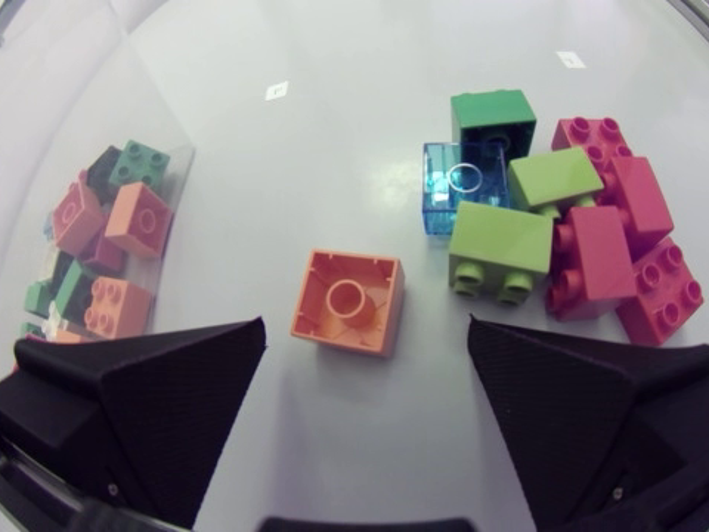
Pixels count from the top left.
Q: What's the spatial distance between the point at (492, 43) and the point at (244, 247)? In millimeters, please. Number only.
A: 195
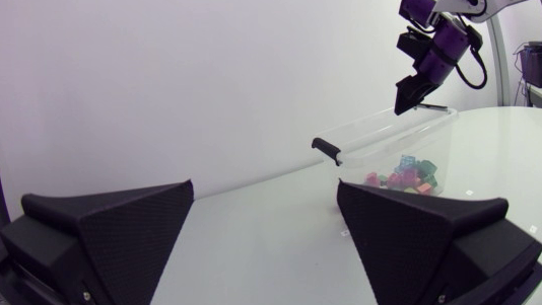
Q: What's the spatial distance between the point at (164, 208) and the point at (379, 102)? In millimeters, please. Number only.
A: 836
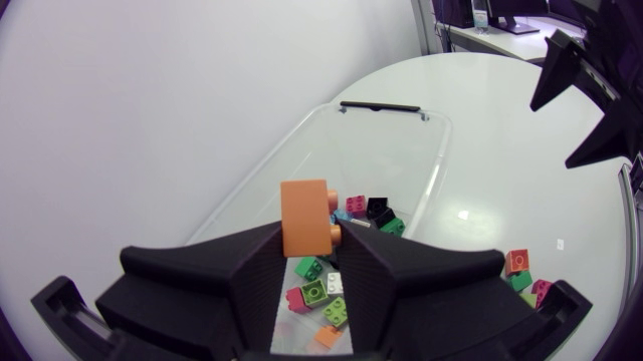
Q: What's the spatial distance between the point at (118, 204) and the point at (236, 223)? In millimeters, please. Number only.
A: 312
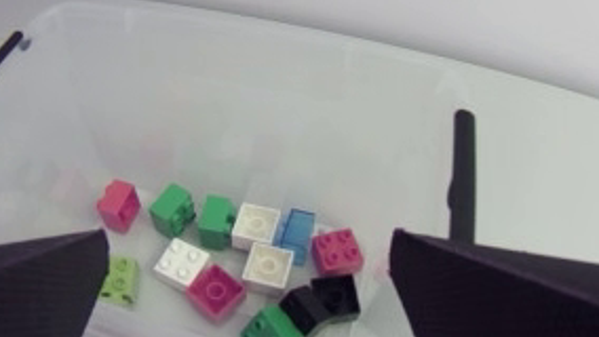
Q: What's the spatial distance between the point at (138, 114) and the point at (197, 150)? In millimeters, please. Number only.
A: 52
